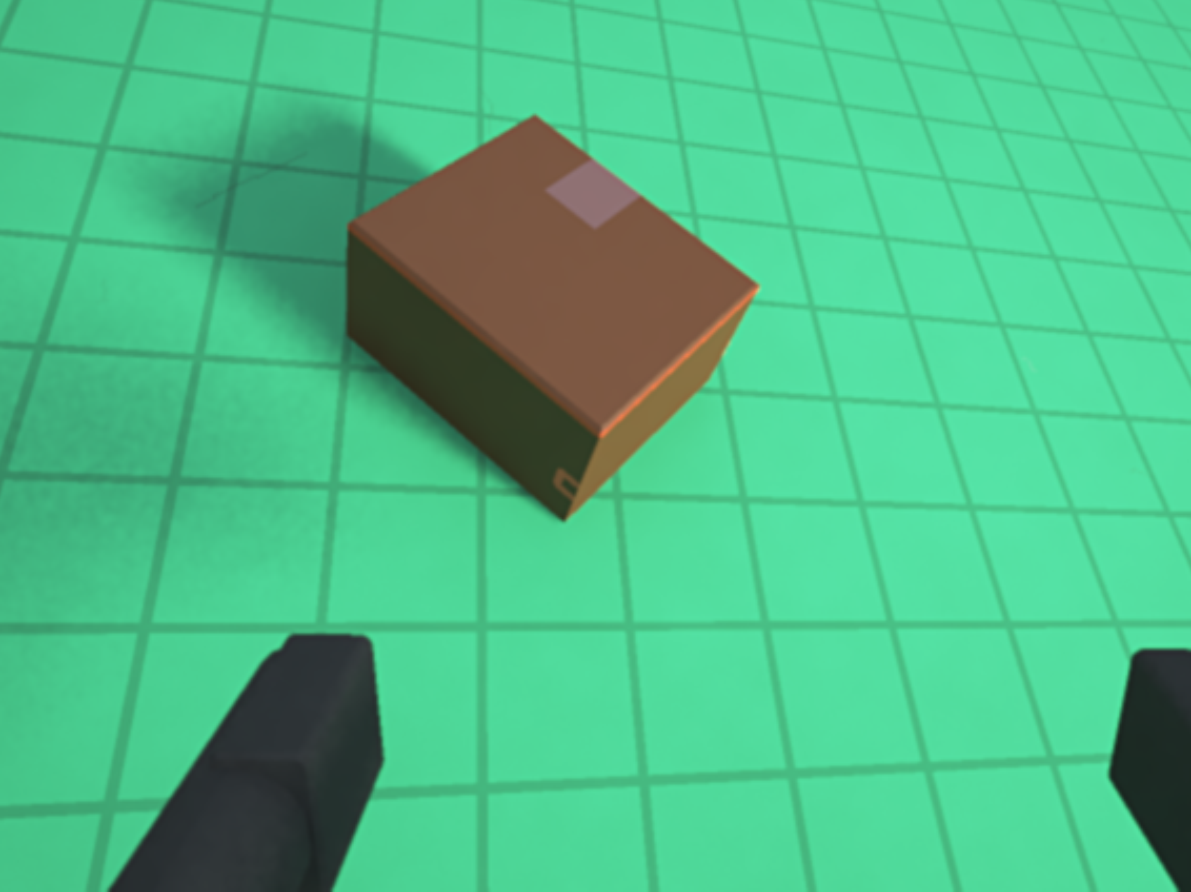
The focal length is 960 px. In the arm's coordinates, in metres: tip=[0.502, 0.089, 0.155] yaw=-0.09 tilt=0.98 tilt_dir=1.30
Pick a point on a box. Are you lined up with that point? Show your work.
Box: at (541, 308)
Going straight down, the gripper lands at: (600, 835)
Offset right in the image ≈ -0.024 m
Offset up in the image ≈ 0.085 m
Image right, in the arm's axes = (cos(yaw), sin(yaw)) = (cos(-0.09), sin(-0.09)) = (0.996, -0.090)
Image up, in the arm's axes = (-sin(yaw), cos(yaw)) = (0.090, 0.996)
Move = offset right · image right + offset up · image up = -0.024 · (0.996, -0.090) + 0.085 · (0.090, 0.996) = (-0.016, 0.087) m
Target = tip + move = (0.502, 0.089) + (-0.016, 0.087) = (0.486, 0.176) m
Length of the move = √((-0.016)² + 0.087²) = 0.088 m
Lined up (within 0.02 m)? 0.088 ≥ 0.02, so no
